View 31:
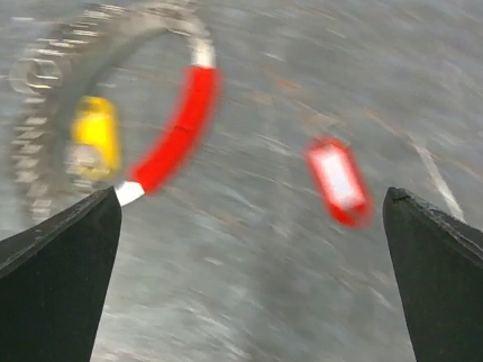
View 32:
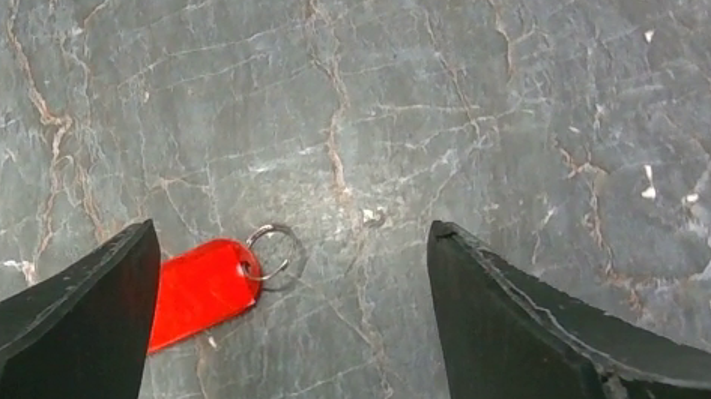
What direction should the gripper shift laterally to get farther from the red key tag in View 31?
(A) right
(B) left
(B) left

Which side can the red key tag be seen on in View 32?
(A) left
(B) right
(A) left

